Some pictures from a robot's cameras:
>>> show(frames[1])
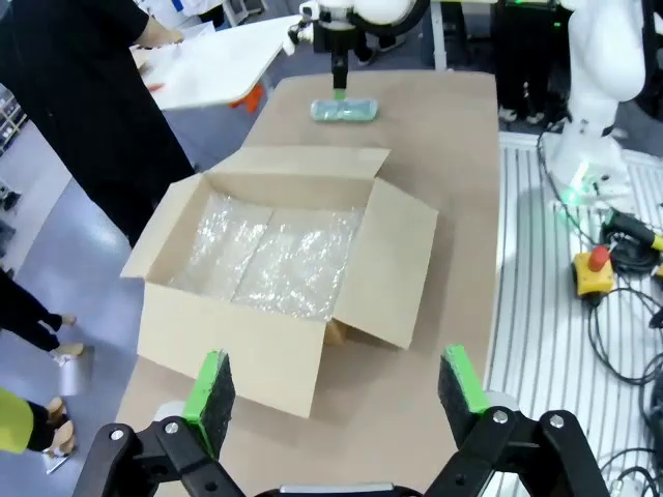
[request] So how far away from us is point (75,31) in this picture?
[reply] 63.2cm.
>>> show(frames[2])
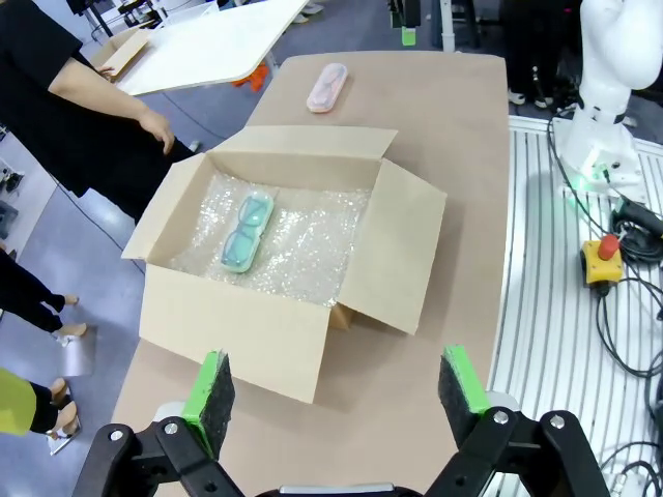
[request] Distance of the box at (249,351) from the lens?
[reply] 50.2cm.
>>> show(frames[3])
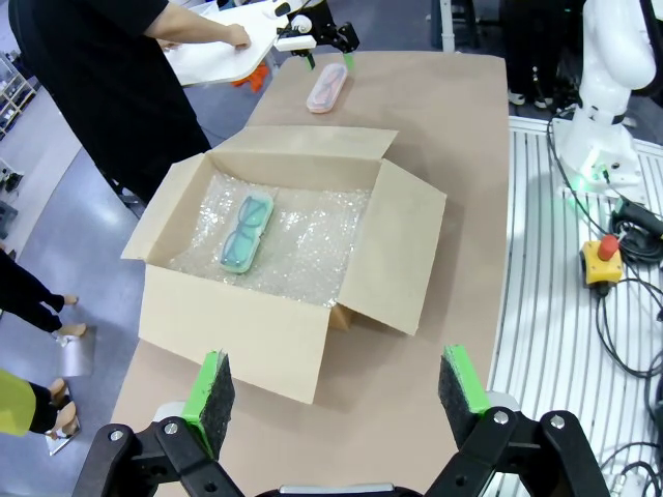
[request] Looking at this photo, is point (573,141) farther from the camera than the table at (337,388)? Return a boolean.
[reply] True
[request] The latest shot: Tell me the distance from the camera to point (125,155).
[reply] 91.9cm.
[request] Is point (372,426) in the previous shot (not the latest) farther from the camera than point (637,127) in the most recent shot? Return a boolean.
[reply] False
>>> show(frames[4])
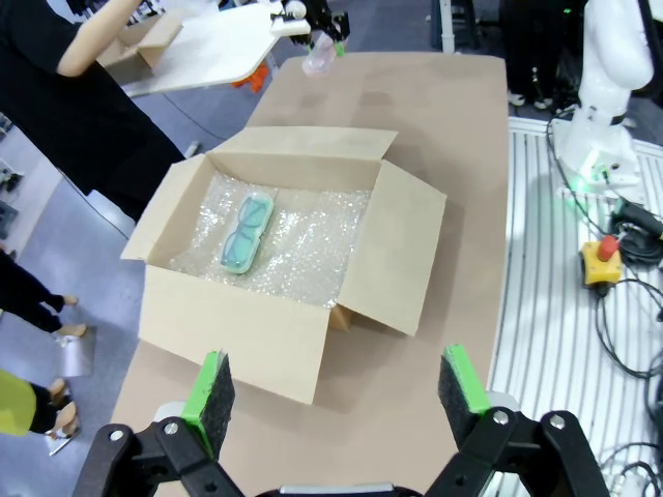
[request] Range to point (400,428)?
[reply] 46.8cm.
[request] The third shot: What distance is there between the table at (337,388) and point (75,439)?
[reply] 189.5cm.
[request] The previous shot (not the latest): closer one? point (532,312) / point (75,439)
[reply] Point (532,312).
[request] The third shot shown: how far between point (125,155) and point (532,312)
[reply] 106.7cm.
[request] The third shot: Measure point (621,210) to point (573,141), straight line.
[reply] 19.6cm.
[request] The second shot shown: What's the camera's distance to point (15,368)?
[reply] 186.7cm.
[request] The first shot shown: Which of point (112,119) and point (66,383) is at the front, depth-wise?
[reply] Point (112,119).
